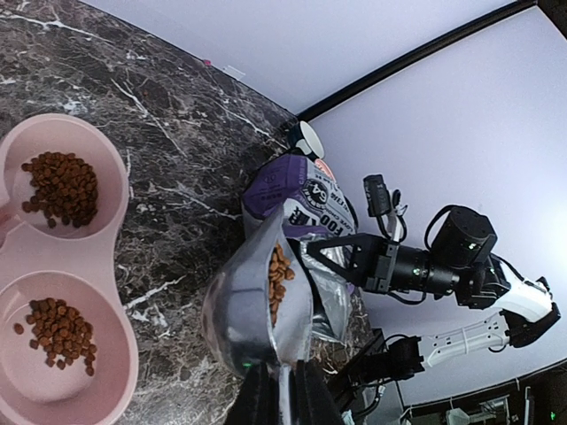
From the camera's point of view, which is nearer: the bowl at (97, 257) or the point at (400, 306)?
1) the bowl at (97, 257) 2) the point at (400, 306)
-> 1) the bowl at (97, 257)
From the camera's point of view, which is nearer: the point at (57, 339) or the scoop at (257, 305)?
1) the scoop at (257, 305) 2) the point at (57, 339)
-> 1) the scoop at (257, 305)
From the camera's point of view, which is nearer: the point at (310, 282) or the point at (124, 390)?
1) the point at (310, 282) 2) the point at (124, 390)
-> 2) the point at (124, 390)
